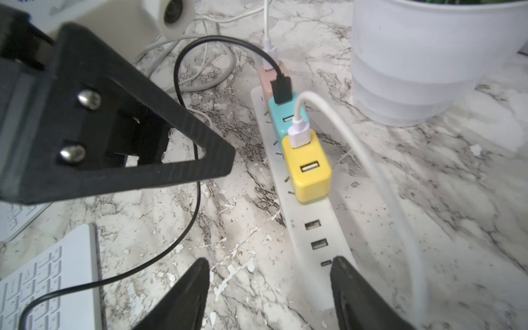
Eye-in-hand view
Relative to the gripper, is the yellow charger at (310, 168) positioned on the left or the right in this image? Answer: right
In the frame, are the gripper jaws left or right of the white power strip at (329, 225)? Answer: left
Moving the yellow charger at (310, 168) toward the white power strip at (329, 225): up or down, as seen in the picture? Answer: down
